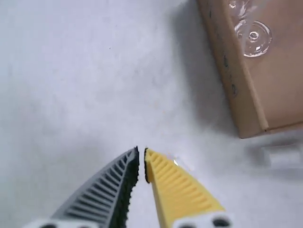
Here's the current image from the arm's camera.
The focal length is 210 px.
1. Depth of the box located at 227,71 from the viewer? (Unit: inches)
6.7
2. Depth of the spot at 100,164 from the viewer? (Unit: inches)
7.4
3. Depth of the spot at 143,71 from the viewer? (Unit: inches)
7.8
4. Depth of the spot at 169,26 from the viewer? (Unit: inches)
8.0
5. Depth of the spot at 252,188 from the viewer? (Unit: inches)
6.7
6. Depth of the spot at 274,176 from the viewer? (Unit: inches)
6.7
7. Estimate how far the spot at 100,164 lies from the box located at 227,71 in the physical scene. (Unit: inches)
5.2
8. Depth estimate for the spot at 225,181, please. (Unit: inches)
6.9
